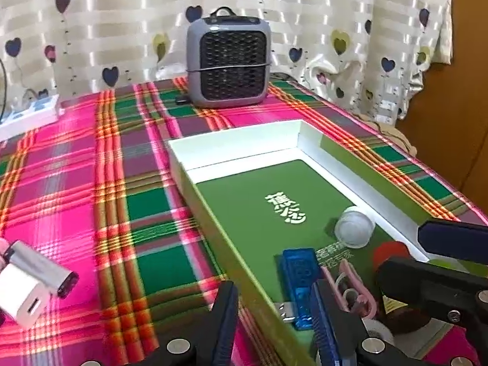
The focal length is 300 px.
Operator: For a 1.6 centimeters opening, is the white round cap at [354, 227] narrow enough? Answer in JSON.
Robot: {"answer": false}
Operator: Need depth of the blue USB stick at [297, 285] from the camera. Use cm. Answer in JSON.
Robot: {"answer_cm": 17.5}
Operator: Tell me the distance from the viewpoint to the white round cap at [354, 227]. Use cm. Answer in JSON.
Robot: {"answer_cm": 21.0}
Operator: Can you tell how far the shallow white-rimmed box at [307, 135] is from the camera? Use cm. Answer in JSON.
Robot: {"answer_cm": 30.9}
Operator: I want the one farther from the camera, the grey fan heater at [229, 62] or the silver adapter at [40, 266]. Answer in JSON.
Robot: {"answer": "grey fan heater"}
